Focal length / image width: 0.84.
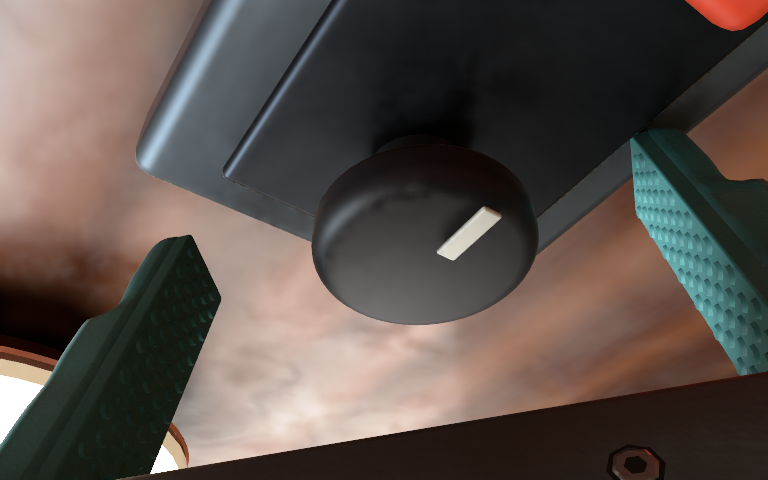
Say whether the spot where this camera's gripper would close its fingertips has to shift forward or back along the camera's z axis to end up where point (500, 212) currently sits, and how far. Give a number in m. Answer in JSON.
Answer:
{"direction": "back", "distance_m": 0.043}

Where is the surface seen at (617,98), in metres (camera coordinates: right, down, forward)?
(0.045, -0.027, 0.126)

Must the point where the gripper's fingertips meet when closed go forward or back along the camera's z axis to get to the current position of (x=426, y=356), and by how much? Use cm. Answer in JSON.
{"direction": "forward", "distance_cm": 10.0}

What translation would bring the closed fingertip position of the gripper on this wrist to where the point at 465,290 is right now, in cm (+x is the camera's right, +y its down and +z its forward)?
(1.0, 1.4, -2.8)

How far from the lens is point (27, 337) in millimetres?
230

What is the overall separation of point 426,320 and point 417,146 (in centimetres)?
3.9

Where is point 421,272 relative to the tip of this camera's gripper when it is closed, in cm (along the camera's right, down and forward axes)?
(0.1, 1.0, -3.3)

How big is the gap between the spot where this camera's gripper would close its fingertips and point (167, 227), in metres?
0.082

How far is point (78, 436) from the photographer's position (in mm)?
102

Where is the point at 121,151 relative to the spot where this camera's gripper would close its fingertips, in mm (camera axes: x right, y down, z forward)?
(-76, -19, 21)

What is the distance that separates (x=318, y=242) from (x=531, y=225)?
0.037 m

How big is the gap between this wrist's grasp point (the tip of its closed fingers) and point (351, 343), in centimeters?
10.2

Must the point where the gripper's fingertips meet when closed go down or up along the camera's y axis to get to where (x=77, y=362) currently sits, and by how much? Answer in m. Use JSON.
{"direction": "down", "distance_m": 0.026}

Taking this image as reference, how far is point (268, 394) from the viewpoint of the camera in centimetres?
26.7

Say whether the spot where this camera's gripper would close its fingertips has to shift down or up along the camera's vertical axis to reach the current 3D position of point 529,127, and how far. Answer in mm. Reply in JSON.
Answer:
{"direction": "up", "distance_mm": 18}

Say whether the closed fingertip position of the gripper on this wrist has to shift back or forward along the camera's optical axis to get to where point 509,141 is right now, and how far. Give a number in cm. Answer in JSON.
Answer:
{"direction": "back", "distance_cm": 2.0}

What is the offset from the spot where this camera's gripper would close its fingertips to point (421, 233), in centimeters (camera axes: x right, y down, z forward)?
(0.1, 0.3, -4.0)

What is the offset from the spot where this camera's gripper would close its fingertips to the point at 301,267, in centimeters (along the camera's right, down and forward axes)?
(-3.3, 1.3, 5.8)

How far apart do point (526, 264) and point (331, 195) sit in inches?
1.50

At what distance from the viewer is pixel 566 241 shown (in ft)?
0.681
